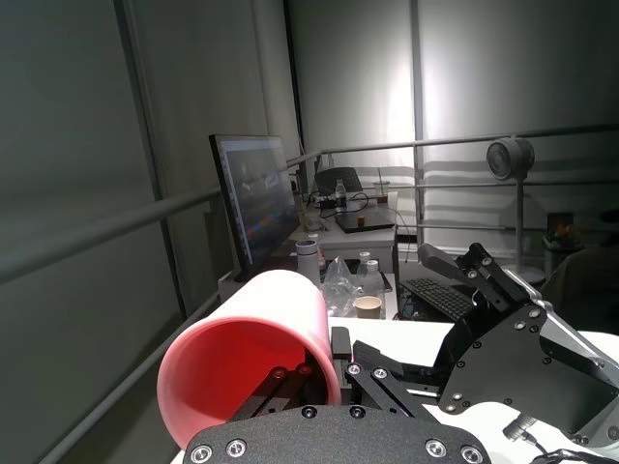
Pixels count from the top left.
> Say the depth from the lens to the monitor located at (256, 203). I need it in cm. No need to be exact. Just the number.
109
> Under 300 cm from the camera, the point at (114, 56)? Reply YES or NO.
YES
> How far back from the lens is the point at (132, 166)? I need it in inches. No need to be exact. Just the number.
45
